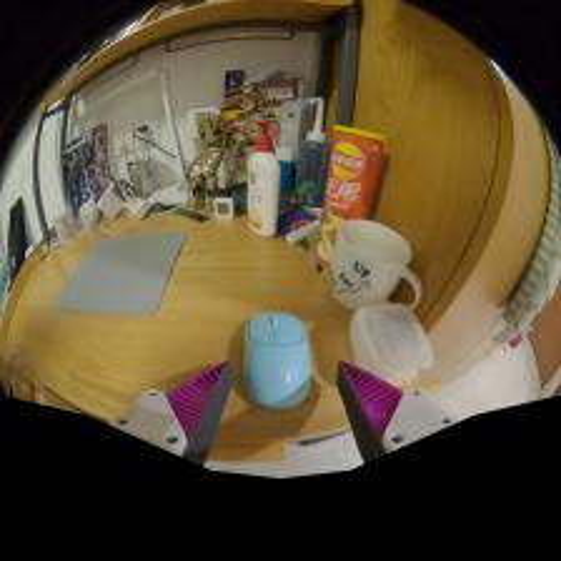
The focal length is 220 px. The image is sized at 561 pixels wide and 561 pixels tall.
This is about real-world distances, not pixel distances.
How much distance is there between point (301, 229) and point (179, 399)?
32.7 cm

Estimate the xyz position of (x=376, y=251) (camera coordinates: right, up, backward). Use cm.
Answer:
(13.2, 3.9, -28.1)

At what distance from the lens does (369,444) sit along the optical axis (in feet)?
0.230

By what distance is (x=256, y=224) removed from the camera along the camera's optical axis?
37.7 cm

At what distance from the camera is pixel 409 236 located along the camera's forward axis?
241mm

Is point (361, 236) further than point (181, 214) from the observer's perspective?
No

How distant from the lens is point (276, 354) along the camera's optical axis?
19.3cm

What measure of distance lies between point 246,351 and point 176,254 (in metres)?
0.228

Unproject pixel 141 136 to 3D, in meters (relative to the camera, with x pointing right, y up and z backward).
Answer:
(-0.409, 0.420, -0.430)

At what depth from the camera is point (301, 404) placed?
0.183 meters

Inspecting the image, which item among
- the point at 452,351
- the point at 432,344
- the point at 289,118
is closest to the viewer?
the point at 432,344

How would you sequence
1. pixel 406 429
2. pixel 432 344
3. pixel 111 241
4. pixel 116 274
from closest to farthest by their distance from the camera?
pixel 406 429 → pixel 432 344 → pixel 116 274 → pixel 111 241

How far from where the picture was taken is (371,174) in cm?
23.4

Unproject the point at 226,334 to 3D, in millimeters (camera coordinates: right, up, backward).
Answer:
(-61, -62, -238)

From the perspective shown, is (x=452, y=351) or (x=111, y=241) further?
(x=111, y=241)

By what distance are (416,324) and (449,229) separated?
0.362 ft

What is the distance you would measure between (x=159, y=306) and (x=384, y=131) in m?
0.411

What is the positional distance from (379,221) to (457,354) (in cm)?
40.0

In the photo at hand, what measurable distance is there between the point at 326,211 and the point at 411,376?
0.242 metres

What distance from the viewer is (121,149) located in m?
0.432

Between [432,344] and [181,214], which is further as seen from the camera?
[181,214]

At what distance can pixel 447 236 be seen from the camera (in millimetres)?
177

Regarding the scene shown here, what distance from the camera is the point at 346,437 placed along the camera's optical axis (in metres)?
0.760
